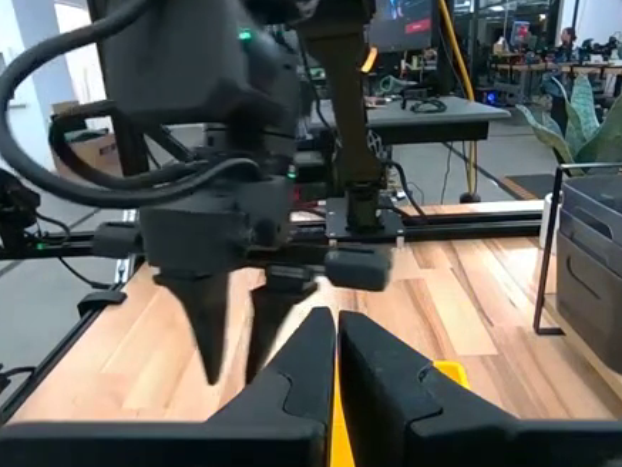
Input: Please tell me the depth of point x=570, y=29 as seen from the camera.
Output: Around 420.2 cm.
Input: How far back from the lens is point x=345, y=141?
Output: Around 64.6 cm.
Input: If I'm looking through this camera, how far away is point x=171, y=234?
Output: Around 21.7 cm.
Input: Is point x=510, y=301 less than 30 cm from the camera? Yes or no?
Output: No.
